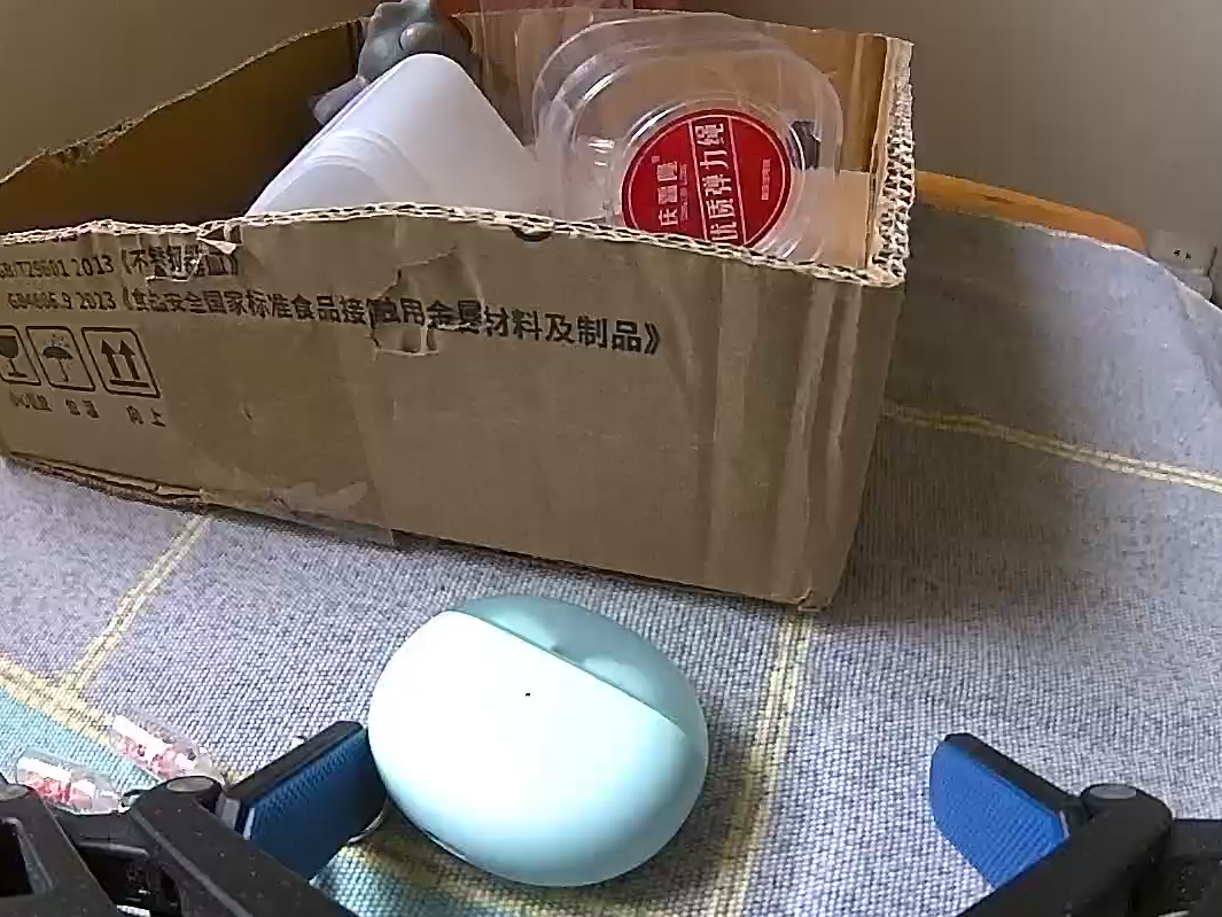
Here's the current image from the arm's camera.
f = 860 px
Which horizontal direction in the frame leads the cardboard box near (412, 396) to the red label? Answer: right
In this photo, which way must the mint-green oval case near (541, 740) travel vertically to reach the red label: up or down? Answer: up
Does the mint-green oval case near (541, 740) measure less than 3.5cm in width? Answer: No.
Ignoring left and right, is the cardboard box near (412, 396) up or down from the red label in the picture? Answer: down
